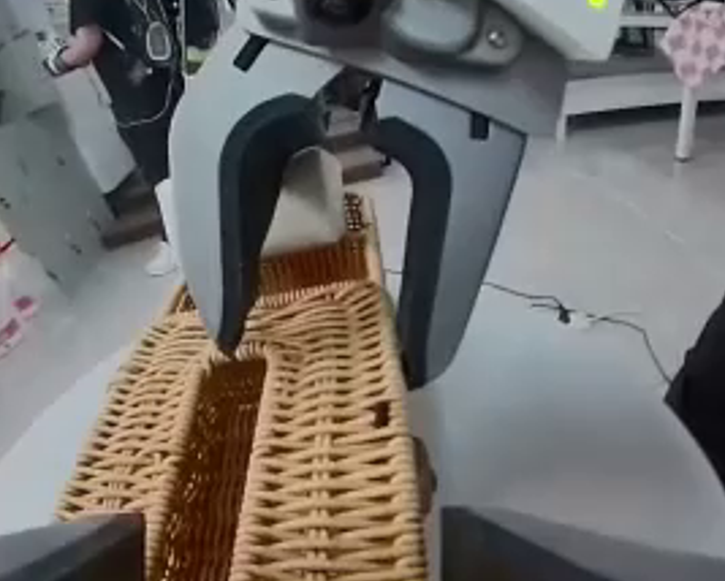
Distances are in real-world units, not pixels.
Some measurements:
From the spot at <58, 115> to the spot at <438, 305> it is 298 cm.
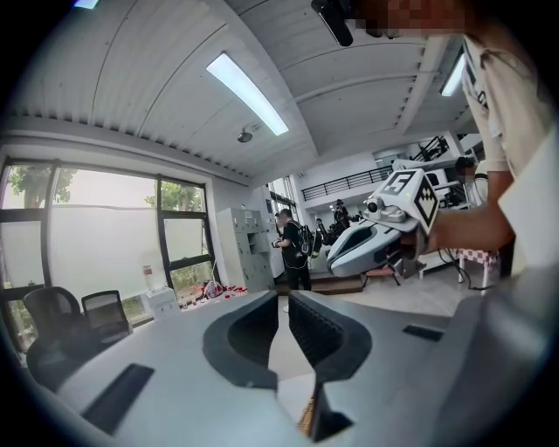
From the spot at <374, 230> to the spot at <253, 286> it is 257 cm.
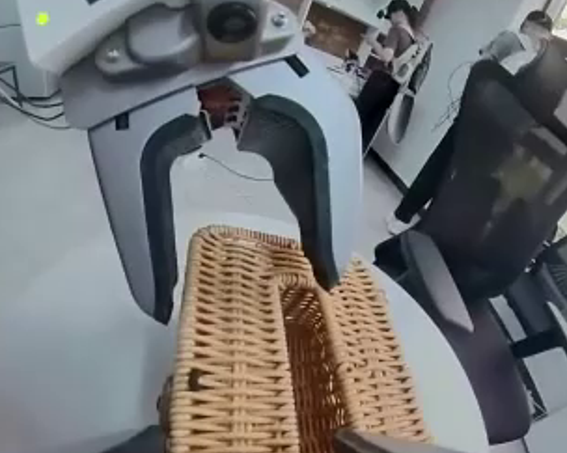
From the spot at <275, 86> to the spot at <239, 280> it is 9 cm.
